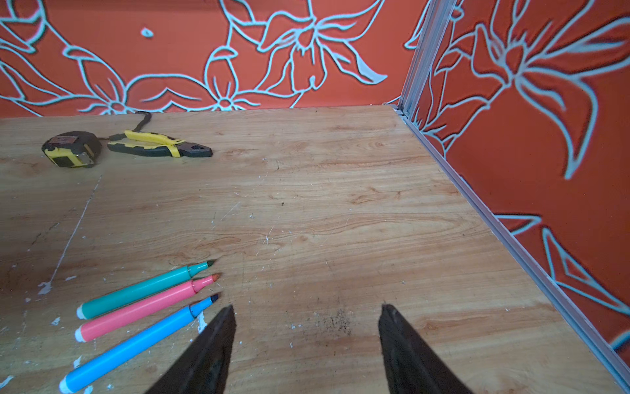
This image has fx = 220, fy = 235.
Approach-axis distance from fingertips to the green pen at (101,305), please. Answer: 3.3 in more.
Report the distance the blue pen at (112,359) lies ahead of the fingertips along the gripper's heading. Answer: 1.9 in more.
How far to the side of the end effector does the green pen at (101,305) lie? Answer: It's 7.8 in to the left.
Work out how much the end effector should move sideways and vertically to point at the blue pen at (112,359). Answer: 6.5 in to the left and 4.7 in down in the end effector's frame.
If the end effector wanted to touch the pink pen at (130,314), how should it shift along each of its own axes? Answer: Measured from the fingertips in the gripper frame, the pink pen at (130,314) lies 6.6 in to the left, 4.2 in down and 3.1 in forward.
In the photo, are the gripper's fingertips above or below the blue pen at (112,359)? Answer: The gripper's fingertips appear above the blue pen at (112,359) in the photo.
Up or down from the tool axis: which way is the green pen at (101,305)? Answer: To aim directly at the green pen at (101,305), the end effector must shift, in its own frame, down.
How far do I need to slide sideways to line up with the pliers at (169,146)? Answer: About 9.1 in to the left.
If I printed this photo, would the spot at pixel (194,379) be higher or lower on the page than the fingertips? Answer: The spot at pixel (194,379) is lower in the photo.
